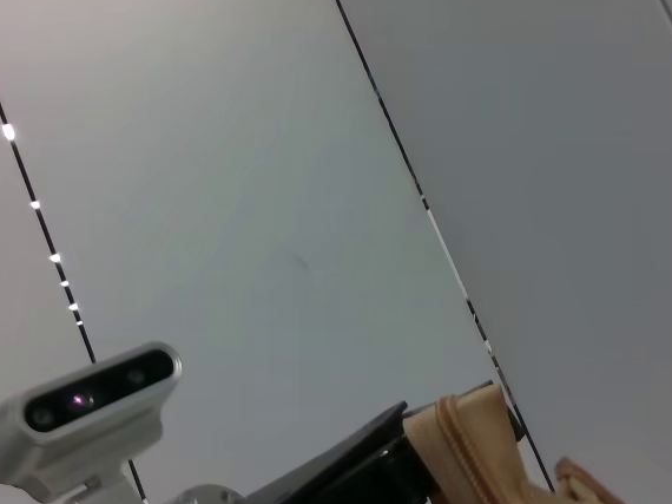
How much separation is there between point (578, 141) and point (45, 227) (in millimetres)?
529

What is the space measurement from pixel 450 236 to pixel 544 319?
0.507 ft

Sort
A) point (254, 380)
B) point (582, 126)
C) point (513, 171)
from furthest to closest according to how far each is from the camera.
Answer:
point (254, 380) → point (513, 171) → point (582, 126)

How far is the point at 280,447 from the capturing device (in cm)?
75.5

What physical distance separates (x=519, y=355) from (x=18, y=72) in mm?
620

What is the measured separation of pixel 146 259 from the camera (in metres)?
0.764

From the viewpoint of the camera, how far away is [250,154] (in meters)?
0.814

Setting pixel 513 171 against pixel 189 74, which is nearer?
pixel 513 171

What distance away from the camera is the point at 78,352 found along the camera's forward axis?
0.731m

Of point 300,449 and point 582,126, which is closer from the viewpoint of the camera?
point 582,126

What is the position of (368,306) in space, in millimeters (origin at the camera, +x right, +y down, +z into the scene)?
(37, 61, 803)

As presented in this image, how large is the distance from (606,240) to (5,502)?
1.978ft

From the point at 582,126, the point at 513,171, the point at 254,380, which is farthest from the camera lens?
the point at 254,380

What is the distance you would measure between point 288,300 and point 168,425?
0.180 m

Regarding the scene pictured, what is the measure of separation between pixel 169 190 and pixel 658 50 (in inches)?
19.84

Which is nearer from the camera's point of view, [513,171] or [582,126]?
[582,126]

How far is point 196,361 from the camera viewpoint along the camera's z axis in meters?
0.754

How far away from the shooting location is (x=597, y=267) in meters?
0.614

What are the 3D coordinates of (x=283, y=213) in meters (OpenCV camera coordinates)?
(-0.059, -0.044, 0.806)

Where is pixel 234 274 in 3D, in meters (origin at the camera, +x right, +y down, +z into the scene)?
(-0.111, 0.025, 0.780)

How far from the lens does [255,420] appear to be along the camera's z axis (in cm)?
75.5

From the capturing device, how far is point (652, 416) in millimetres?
616

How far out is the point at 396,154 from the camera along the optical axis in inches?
33.59
